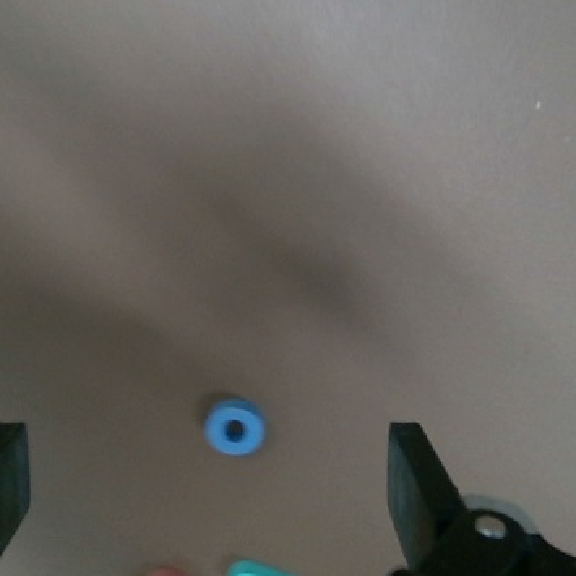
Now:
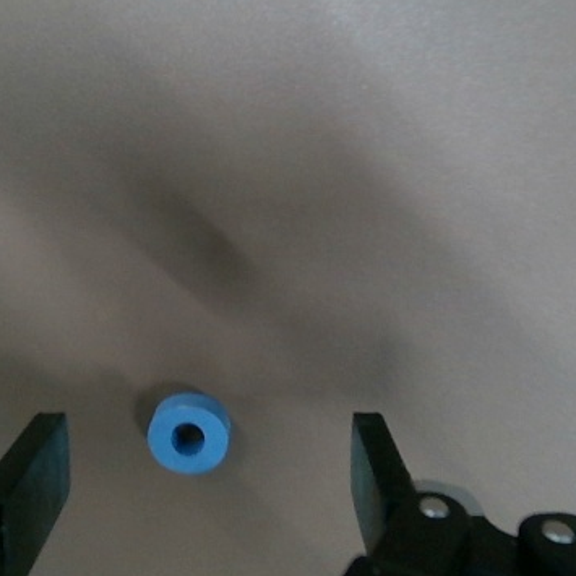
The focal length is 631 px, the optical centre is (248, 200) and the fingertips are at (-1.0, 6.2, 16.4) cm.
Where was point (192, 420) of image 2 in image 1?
[237, 418]
